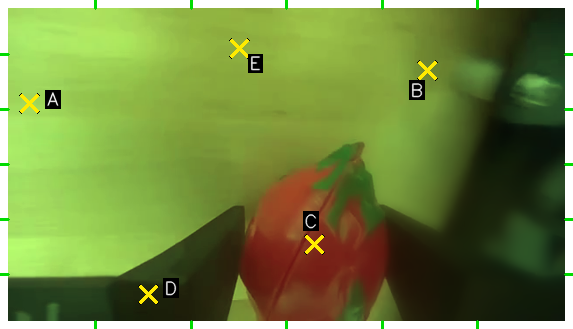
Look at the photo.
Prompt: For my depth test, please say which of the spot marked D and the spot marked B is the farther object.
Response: The spot marked B

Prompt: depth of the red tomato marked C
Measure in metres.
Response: Approx. 0.075 m

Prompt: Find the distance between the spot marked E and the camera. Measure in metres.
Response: Approx. 0.083 m

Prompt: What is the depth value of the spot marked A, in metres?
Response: Approx. 0.082 m

